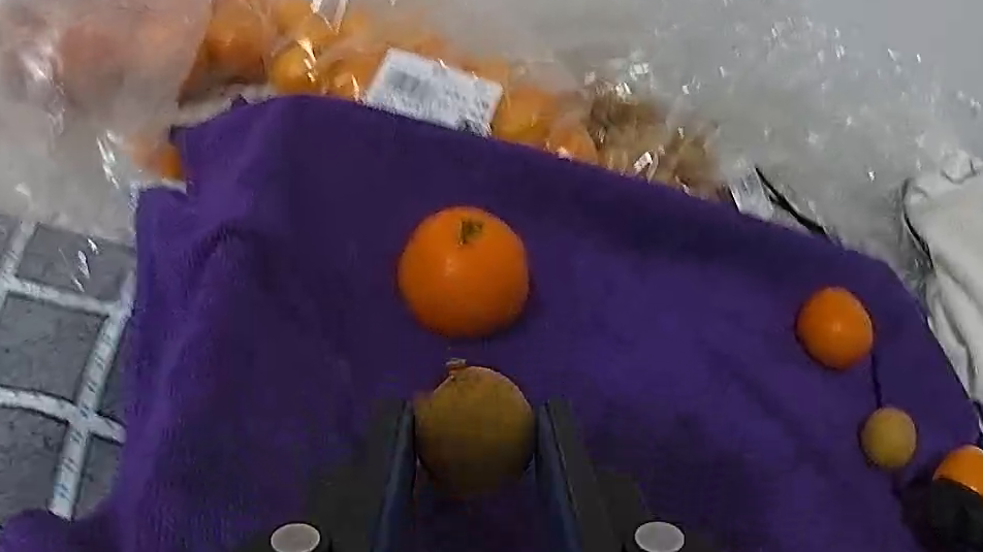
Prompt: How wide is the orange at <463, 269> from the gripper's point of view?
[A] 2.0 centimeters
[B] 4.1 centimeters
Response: [B] 4.1 centimeters

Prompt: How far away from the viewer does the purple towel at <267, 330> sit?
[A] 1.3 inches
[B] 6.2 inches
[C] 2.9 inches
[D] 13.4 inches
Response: [B] 6.2 inches

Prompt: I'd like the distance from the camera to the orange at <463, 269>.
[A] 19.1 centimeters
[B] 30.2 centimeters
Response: [A] 19.1 centimeters

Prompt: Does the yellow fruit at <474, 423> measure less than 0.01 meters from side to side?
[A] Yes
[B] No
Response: [B] No

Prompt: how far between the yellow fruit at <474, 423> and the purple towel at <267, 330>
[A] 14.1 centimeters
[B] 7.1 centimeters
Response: [B] 7.1 centimeters

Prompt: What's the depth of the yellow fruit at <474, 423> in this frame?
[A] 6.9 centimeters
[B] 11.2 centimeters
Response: [B] 11.2 centimeters

